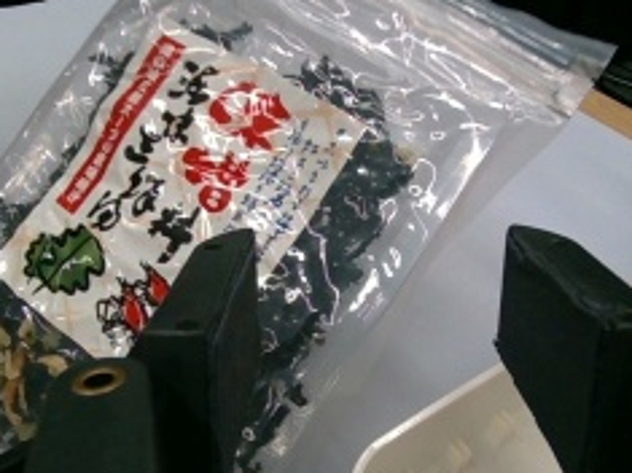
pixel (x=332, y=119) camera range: 20.7 centimetres
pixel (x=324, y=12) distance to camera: 21.8 centimetres
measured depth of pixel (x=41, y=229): 22.2 centimetres
